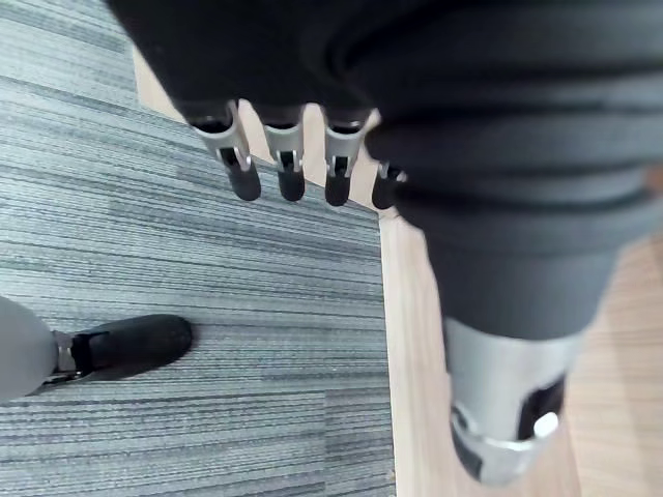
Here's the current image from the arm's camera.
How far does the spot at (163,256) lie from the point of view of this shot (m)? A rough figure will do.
0.42 m
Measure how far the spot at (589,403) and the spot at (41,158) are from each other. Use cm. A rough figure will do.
89 cm
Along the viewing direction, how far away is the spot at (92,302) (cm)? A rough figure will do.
38 cm
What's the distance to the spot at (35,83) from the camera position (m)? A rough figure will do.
0.42 m
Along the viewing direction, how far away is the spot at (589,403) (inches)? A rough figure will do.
21 in
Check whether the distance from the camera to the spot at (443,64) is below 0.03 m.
no
